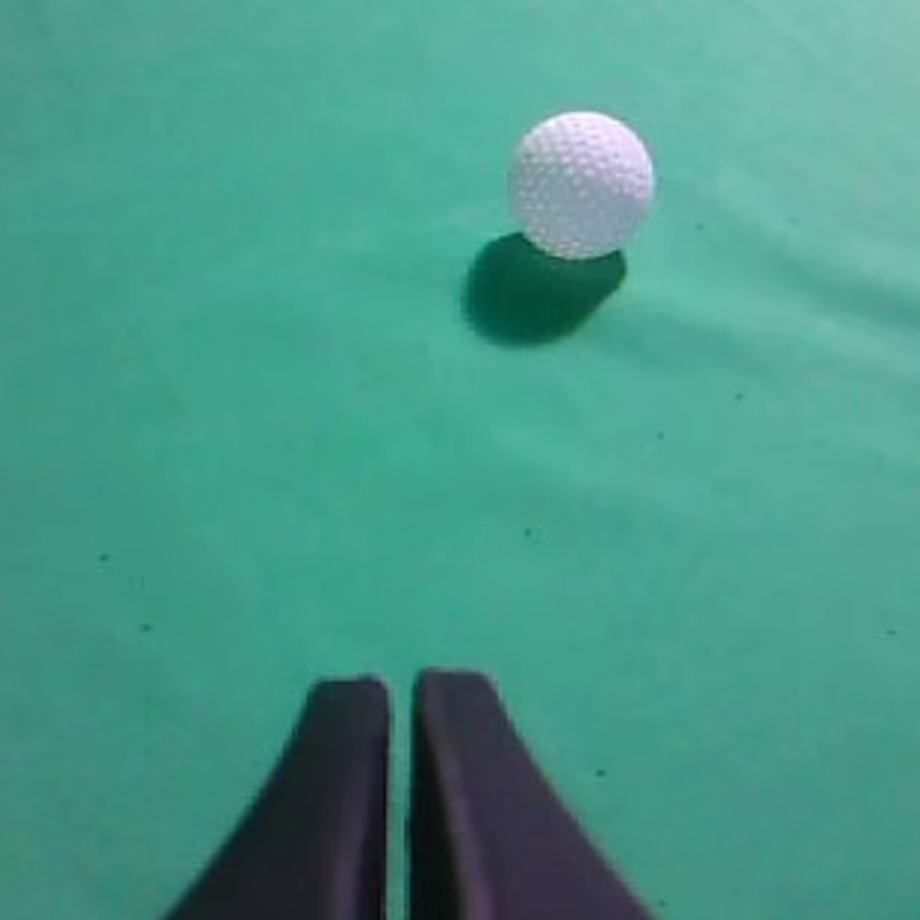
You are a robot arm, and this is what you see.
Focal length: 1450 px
To grasp the white dimpled ball, the gripper must open about 3.7 cm.
The white dimpled ball appears at a camera distance of 37.8 cm.
